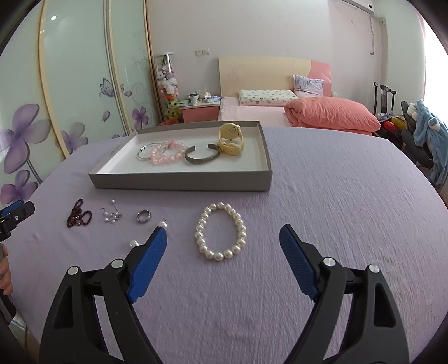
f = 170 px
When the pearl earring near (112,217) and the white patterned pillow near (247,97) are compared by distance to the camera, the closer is the pearl earring.
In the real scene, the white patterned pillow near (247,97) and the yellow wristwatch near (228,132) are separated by one hundred fifty-two centimetres, point to point.
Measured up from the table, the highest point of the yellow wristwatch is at four centimetres.
